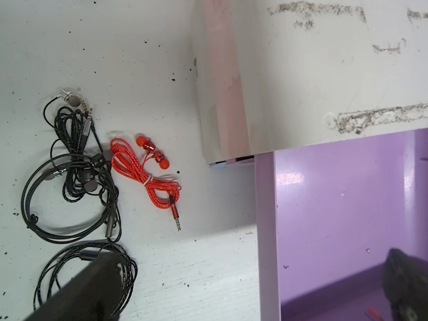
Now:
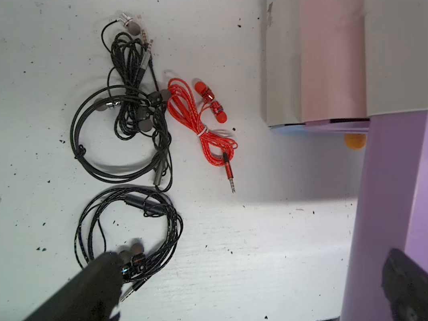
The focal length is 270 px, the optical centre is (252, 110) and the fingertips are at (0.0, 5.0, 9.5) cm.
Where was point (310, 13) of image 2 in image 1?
[215, 70]
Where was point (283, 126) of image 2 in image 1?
[215, 164]
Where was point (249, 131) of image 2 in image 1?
[192, 171]
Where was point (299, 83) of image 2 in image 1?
[220, 127]
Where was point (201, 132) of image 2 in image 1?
[145, 181]
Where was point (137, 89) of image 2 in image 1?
[81, 154]
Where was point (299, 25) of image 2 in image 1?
[212, 79]
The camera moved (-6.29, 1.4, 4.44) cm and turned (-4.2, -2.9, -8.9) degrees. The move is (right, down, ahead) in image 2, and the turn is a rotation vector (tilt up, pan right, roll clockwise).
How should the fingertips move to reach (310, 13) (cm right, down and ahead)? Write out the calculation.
In image 1: (215, 70)
Lens distortion: small
Without the rotation = (215, 70) rotated by (4.2, 2.9, 8.9) degrees = (237, 46)
Parallax in x = 237 - 310 = -73 px
Pixels from centre = 237 - 252 = -15 px
Depth = (focal length * move right - pixels from centre * move ahead) / parallax = (270 * (-6.29) - (-15) * 4.44) / (-73) = (-1698.3 - (-66.6)) / (-73) = -1631.7 / (-73) = 22.4 cm
Right of the camera ~ 4.8 cm
Down from the camera ~ -7.5 cm
Offset = (right, down, depth) - fingertips = (4.8, -7.5, 22.4) - (0.0, 5.0, 9.5) = (4.8, -12.5, 12.9) cm
Between the fingers? no
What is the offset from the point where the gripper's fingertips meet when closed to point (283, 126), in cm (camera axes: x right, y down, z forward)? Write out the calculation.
In image 1: (215, 164)
Lens distortion: small
Without the rotation = (215, 164) rotated by (4.2, 2.9, 8.9) degrees = (223, 138)
Parallax in x = 223 - 283 = -60 px
Pixels from centre = 223 - 252 = -29 px
Depth = (focal length * move right - pixels from centre * move ahead) / parallax = (270 * (-6.29) - (-29) * 4.44) / (-60) = (-1698.3 - (-128.76)) / (-60) = -1569.54 / (-60) = 26.2 cm
Right of the camera ~ 3.0 cm
Down from the camera ~ 1.4 cm
Offset = (right, down, depth) - fingertips = (3.0, 1.4, 26.2) - (0.0, 5.0, 9.5) = (3.0, -3.6, 16.7) cm
Between the fingers? no
